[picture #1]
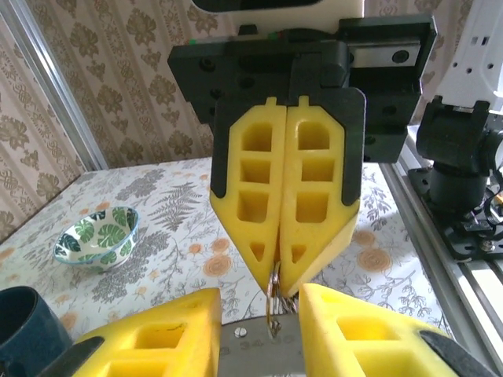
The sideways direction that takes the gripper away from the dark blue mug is right.
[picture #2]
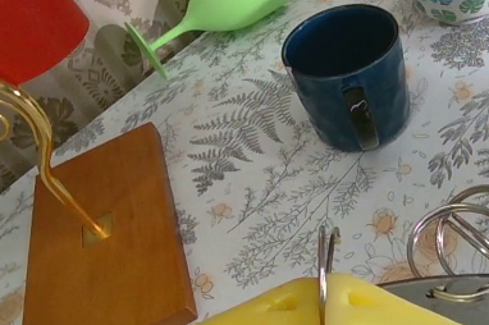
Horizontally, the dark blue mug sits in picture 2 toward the right.
